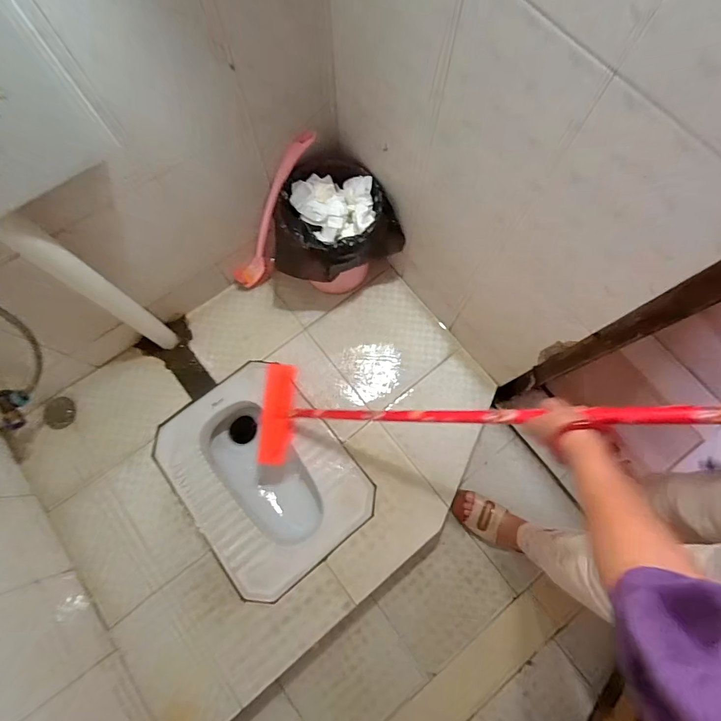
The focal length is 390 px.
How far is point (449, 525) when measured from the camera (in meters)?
1.044

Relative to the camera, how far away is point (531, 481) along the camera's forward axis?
3.423 feet

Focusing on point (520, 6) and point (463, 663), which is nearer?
point (520, 6)

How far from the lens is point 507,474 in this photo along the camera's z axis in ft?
3.479

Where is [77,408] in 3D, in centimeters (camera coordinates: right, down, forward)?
(-69.8, 12.0, 95.6)

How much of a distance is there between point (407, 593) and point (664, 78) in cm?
109.2

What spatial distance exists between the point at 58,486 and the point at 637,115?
121.2 cm

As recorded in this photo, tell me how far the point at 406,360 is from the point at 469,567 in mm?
564

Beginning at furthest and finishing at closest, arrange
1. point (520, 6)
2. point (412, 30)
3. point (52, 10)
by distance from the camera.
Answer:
point (412, 30), point (52, 10), point (520, 6)

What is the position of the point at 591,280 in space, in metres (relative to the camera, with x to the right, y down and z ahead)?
(0.319, -0.110, 0.535)

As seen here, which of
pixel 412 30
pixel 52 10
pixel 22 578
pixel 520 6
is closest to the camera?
pixel 520 6

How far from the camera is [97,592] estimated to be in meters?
0.838

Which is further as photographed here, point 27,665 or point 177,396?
point 177,396

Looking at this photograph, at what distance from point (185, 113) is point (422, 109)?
0.387 m

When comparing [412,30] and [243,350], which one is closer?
[412,30]

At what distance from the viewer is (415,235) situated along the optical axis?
34.43 inches

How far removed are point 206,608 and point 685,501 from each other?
974mm

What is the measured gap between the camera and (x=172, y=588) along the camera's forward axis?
33.33 inches

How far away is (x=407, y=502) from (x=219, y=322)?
66.9 cm

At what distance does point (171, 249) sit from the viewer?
851mm

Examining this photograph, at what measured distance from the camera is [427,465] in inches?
37.09

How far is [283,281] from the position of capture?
42.03 inches

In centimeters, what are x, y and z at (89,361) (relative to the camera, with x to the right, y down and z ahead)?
(-67.2, 0.3, 96.1)
